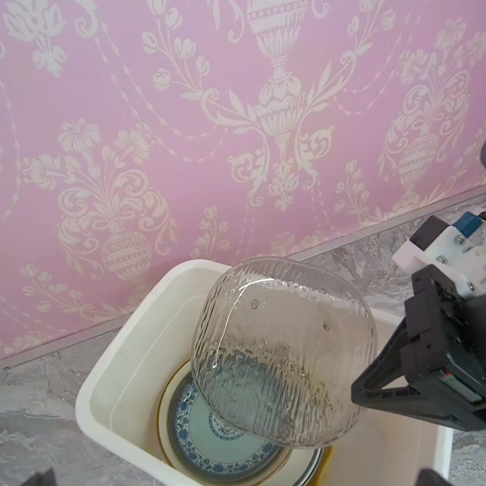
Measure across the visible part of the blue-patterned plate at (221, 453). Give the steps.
True size ≈ 14.1 cm
Edges: (165, 398), (254, 475)
Size in pixels = √((254 − 165)² + (475 − 398)²) = 118 px
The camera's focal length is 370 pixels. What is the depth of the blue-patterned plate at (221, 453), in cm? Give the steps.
Distance = focal length × true size ÷ size in pixels = 370 × 14.1 ÷ 118 = 44.2 cm
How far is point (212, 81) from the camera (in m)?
0.482
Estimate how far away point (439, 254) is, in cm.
27.0
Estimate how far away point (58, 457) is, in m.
0.514
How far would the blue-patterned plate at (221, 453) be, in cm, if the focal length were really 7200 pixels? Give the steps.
Distance = focal length × true size ÷ size in pixels = 7200 × 14.1 ÷ 118 = 860.3 cm
